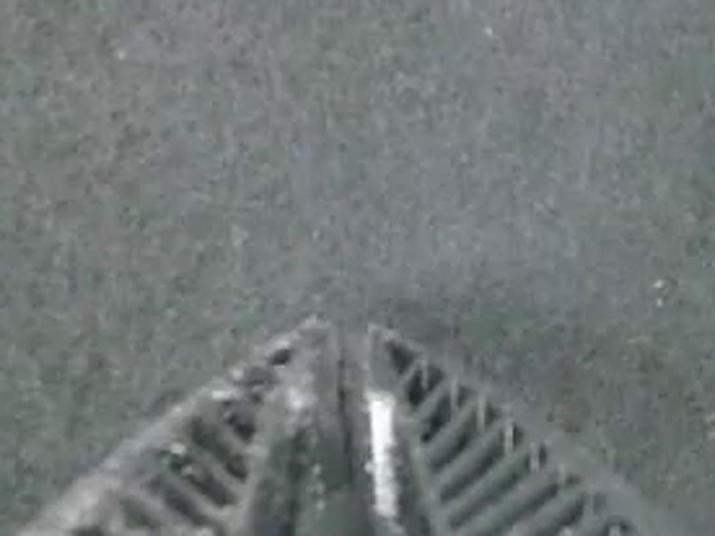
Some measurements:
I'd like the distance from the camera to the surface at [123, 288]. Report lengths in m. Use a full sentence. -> The surface at [123, 288] lies at roughly 0.147 m from the camera.
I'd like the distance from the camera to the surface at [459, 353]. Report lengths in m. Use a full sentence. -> The surface at [459, 353] lies at roughly 0.159 m from the camera.
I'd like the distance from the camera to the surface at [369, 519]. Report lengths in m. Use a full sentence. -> The surface at [369, 519] lies at roughly 0.143 m from the camera.
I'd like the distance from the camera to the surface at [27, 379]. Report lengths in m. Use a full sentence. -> The surface at [27, 379] lies at roughly 0.143 m from the camera.
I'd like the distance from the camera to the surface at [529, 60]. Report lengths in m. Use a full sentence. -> The surface at [529, 60] lies at roughly 0.166 m from the camera.
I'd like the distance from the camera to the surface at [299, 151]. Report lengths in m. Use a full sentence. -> The surface at [299, 151] lies at roughly 0.155 m from the camera.
